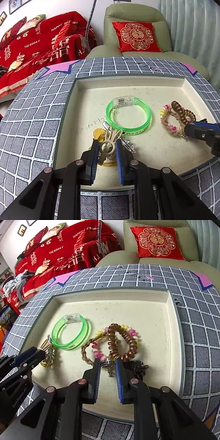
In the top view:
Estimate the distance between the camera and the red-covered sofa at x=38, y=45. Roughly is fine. 40 inches.
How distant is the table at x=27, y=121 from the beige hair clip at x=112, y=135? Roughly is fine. 8 inches.
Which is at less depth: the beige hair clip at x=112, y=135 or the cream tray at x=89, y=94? The beige hair clip.
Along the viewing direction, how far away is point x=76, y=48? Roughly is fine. 26 inches.
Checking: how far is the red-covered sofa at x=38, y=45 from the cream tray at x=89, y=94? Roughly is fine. 59 inches.
